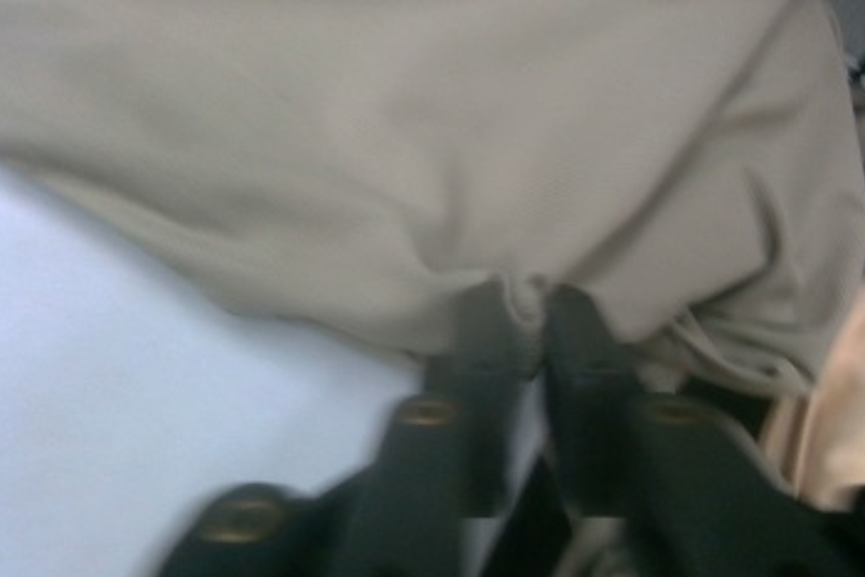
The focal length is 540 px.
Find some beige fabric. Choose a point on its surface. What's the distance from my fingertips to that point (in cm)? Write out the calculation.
Where the fingertips would meet: at (514, 331), depth ≈ 11.4 cm
Beige fabric: at (358, 154), depth ≈ 11.9 cm
Ahead = object depth − fingertip depth = 11.9 − 11.4 = 0.5 cm
Right of the fingertips ≈ -3.4 cm
Down from the fingertips ≈ -3.9 cm
Straight-line distance = √(ahead² + right² + down²) = √(0.5² + (-3.4)² + (-3.9)²) = 5.2 cm
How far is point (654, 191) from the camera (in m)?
0.126
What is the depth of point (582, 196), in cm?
12.1
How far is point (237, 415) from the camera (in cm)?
9.6
